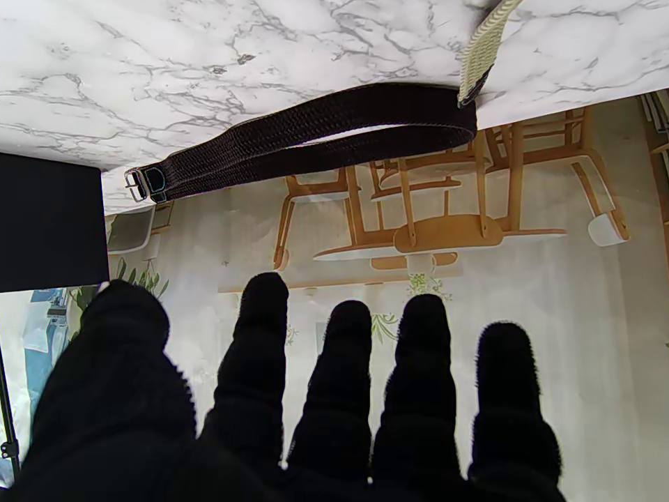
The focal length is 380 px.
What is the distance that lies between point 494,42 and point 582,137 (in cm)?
46.8

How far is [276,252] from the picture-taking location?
0.768 metres

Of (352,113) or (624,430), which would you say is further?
(624,430)

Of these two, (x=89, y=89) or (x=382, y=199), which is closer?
(x=89, y=89)

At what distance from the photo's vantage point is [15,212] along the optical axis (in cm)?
39.5

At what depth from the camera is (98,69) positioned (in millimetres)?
256

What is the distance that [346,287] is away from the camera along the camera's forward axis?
0.705 meters

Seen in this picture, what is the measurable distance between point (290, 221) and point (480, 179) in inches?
14.11

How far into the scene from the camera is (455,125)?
0.339 m

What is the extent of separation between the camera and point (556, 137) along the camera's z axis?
637 millimetres

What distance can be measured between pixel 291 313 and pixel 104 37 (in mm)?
570

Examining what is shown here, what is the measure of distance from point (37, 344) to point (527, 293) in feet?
4.495

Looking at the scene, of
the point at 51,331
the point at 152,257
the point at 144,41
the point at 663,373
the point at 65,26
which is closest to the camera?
the point at 65,26

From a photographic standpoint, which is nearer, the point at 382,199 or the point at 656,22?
the point at 656,22

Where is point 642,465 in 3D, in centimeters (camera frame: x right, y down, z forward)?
(44.4, 30.9, 54.4)

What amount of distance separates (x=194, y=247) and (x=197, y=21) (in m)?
0.699

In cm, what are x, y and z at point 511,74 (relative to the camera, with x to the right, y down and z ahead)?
(14.6, -14.5, 32.5)

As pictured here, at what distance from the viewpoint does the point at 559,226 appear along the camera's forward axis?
2.043ft

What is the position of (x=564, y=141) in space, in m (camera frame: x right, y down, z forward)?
(0.370, -0.176, 0.633)

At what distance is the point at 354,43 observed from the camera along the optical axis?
0.256 meters

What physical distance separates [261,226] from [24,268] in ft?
1.445

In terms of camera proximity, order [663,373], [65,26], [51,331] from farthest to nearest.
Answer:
[51,331], [663,373], [65,26]

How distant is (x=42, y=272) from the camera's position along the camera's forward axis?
0.413 meters
